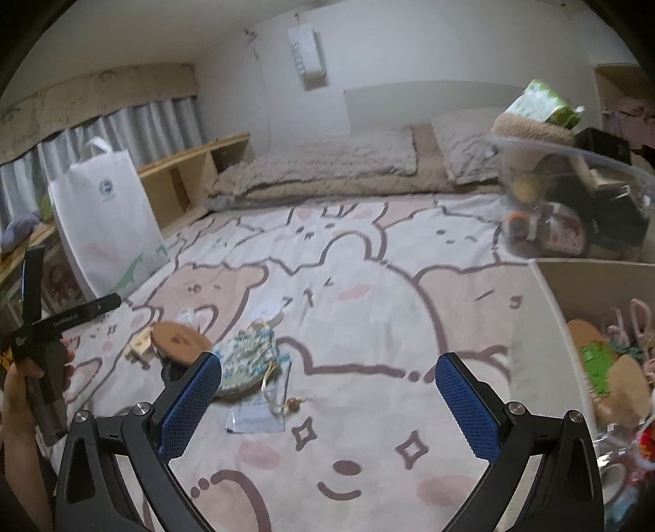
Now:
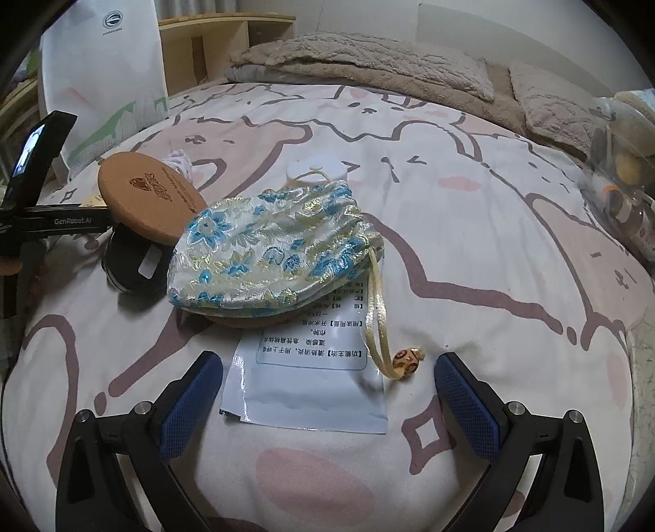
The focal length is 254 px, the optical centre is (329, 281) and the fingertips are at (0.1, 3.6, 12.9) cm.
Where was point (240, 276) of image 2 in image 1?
[229, 378]
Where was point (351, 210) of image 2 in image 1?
[266, 344]
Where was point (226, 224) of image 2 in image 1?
[222, 355]
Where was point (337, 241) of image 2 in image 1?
[260, 360]
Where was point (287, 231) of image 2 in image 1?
[244, 357]
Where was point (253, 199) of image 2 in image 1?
[232, 340]
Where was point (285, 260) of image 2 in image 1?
[244, 370]
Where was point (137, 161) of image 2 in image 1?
[169, 327]
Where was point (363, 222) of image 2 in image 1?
[269, 350]
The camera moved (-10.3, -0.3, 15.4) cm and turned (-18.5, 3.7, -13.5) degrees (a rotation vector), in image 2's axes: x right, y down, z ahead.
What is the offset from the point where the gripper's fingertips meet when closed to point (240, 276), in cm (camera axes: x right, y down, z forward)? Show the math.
Match in image 1: (229, 378)
Lens distortion: too large to triangulate
Estimated depth ≈ 11.4 cm
Right of the camera ≈ -4.2 cm
Down from the camera ≈ -0.3 cm
From the fingertips = (right, down, depth) − fingertips = (-4.2, -0.3, 11.4) − (0.1, 3.6, 12.9) = (-4.3, -3.9, -1.5) cm
If I closed now, would that point be between the fingertips? no
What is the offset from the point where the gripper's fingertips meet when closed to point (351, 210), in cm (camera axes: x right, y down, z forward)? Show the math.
Match in image 1: (266, 344)
Lens distortion: too large to triangulate
Estimated depth ≈ 11.8 cm
Right of the camera = (x − centre x) × depth / focal length = (351 − 329) × 11.8 / 254 = 1.0 cm
Down from the camera = (y − centre y) × depth / focal length = (210 − 281) × 11.8 / 254 = -3.3 cm
From the fingertips = (right, down, depth) − fingertips = (1.0, -3.3, 11.8) − (0.1, 3.6, 12.9) = (0.9, -6.9, -1.1) cm
If I closed now, would that point be between the fingertips? no
